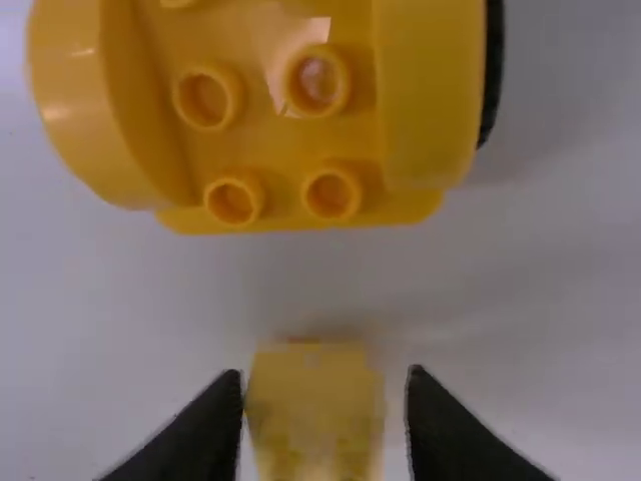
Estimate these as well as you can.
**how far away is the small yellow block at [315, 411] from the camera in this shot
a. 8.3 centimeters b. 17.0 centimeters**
a.

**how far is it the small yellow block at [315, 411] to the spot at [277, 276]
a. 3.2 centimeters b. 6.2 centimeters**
a.

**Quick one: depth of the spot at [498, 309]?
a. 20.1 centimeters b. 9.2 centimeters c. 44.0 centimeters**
b.

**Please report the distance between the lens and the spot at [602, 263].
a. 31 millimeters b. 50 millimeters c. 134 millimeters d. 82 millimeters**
d.

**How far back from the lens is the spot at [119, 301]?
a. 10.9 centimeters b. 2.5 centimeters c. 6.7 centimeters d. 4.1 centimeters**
a.

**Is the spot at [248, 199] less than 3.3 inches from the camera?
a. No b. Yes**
b.

